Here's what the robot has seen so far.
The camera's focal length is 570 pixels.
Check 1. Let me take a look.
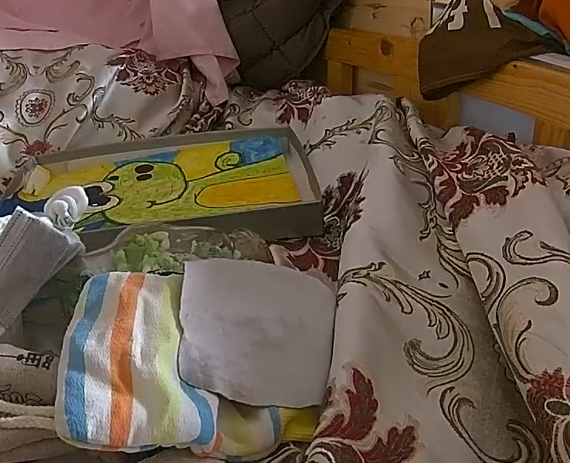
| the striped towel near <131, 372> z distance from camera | 27.7 cm |
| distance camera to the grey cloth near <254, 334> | 34.4 cm |
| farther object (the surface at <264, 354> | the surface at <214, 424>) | The surface at <264, 354> |
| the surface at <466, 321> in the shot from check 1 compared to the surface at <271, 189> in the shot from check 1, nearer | The surface at <466, 321> in the shot from check 1 |
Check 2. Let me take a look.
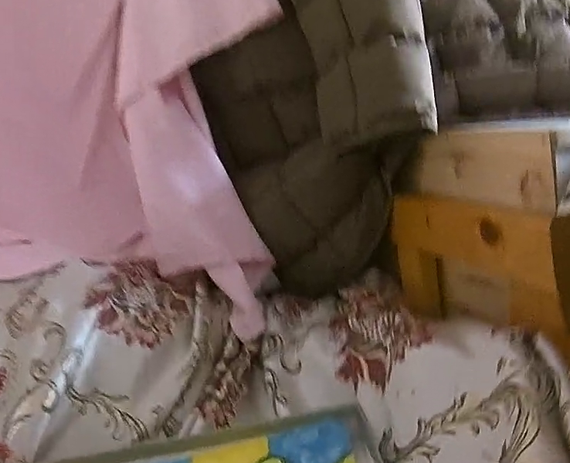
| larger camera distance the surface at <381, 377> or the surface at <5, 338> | The surface at <5, 338> |
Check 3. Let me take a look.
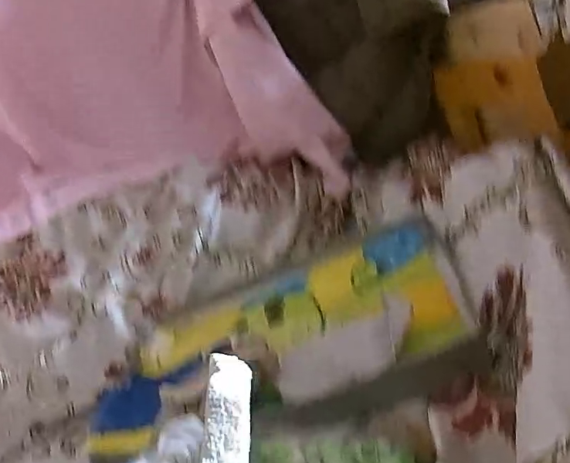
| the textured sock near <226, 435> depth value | 12.7 cm |
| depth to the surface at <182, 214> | 77.8 cm |
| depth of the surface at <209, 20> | 87.8 cm |
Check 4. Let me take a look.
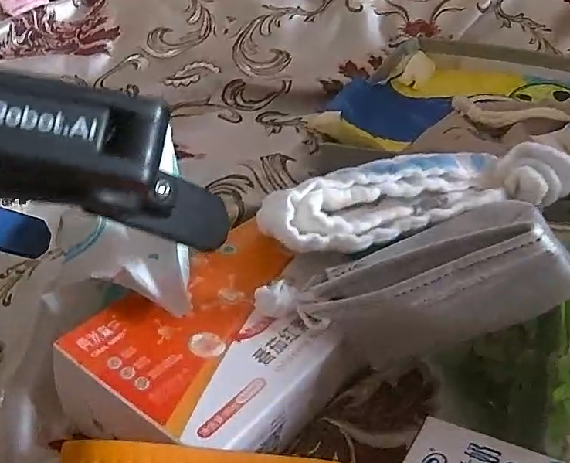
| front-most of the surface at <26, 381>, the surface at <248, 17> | The surface at <26, 381> |
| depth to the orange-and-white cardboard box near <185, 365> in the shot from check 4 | 18.9 cm |
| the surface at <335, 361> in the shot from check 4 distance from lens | 21.1 cm |
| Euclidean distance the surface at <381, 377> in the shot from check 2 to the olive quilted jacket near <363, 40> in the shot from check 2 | 31.8 cm |
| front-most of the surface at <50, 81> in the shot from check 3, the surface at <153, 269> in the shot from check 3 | The surface at <153, 269> in the shot from check 3 |
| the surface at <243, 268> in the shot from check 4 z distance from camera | 23.9 cm |
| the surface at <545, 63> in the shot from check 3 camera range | 51.0 cm |
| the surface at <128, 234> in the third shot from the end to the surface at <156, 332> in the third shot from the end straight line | 34.2 cm |
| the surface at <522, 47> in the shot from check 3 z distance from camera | 59.9 cm |
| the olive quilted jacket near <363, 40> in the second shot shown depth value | 54.1 cm |
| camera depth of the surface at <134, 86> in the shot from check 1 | 84.3 cm |
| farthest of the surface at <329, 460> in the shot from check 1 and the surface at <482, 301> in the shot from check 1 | The surface at <482, 301> in the shot from check 1 |
